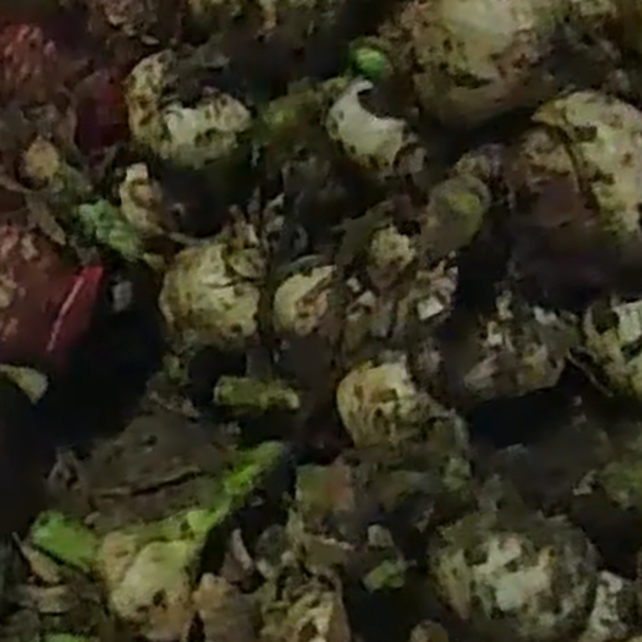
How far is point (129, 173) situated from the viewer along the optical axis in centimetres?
50.5

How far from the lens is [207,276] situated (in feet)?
1.599

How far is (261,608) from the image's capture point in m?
0.520

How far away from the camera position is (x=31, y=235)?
48.1 centimetres

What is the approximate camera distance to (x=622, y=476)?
359 mm

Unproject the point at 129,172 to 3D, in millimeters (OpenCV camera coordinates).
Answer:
(-88, -68, 504)

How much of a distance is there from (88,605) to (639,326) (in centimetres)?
28.4

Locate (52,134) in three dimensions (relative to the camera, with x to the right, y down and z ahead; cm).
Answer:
(-11.9, -8.3, 48.6)

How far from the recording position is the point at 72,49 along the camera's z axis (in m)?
0.476

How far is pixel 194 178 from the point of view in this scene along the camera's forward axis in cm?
54.7

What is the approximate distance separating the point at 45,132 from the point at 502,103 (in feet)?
0.766

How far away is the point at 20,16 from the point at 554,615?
0.319 meters

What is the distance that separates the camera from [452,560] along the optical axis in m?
0.389

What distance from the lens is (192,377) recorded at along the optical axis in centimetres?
57.2

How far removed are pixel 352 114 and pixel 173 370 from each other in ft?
0.684

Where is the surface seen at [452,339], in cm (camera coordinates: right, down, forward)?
(4.2, 0.6, 36.2)
